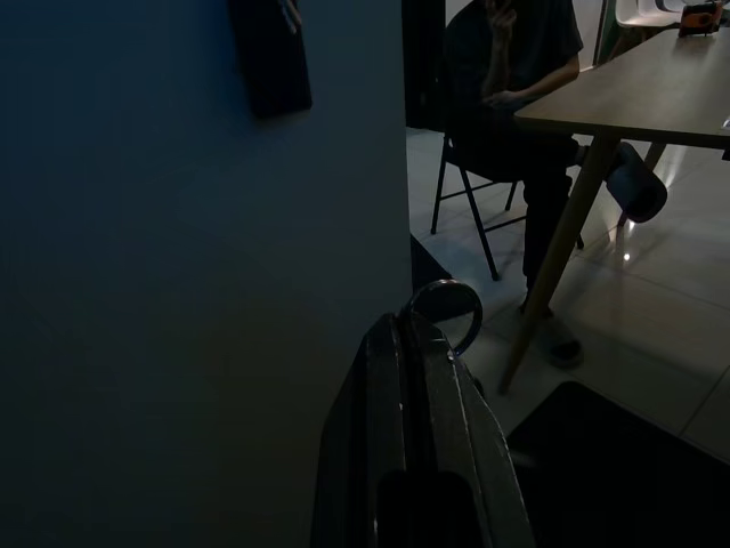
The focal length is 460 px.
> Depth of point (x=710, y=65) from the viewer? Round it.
38 inches
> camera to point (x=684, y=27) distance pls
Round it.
51 inches
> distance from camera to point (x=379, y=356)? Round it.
3 inches
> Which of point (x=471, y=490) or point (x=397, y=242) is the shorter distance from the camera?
Point (x=471, y=490)
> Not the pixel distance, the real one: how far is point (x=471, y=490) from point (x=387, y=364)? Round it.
1 inch
